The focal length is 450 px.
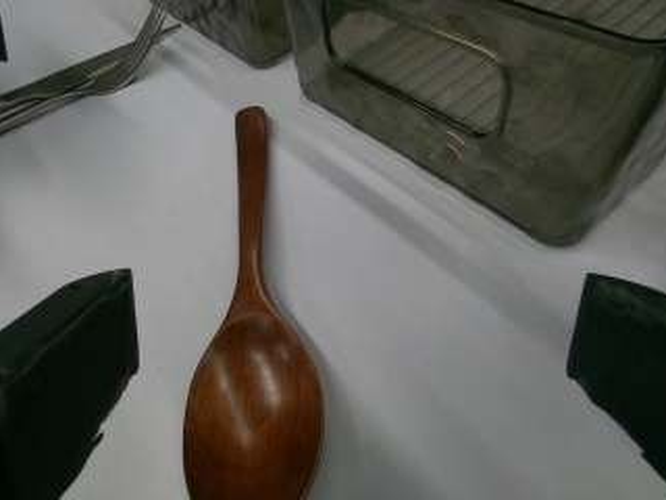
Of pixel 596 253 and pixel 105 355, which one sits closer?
pixel 105 355

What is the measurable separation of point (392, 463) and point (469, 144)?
0.349 feet

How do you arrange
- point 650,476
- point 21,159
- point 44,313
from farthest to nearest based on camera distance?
point 21,159
point 650,476
point 44,313

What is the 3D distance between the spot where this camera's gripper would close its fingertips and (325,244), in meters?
0.063

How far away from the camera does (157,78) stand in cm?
26.0

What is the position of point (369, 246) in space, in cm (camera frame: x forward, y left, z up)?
(17.2, -1.3, 0.1)

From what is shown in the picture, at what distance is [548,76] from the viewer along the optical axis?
0.397 ft

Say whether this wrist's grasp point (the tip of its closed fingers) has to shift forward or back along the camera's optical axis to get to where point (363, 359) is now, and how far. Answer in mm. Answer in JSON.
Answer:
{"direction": "forward", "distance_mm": 34}

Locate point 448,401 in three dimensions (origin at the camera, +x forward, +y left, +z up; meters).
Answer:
(0.137, -0.034, -0.045)

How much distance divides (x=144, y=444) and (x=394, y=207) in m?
0.122

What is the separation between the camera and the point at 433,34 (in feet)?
0.462

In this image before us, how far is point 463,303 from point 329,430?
6.0 cm

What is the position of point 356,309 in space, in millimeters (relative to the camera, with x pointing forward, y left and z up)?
(158, -8, -21)

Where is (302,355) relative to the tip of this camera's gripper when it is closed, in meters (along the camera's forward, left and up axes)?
(0.023, 0.011, -0.025)

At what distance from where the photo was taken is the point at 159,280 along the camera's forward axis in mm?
175

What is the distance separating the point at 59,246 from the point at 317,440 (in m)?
0.147

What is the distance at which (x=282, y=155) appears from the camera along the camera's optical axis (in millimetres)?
207

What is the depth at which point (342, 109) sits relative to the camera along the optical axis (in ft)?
0.684

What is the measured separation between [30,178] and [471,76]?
227mm

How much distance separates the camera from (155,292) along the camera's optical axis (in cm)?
17.2

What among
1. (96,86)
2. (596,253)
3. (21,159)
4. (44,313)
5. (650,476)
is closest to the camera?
(44,313)

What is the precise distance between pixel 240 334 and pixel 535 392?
0.293 ft

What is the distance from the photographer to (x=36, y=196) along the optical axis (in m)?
0.214

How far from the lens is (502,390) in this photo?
0.136m

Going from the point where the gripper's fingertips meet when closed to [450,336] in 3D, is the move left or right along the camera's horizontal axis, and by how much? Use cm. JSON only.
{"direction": "right", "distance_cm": 3.6}

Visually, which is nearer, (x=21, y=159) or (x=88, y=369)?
(x=88, y=369)

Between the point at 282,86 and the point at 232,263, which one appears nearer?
the point at 232,263
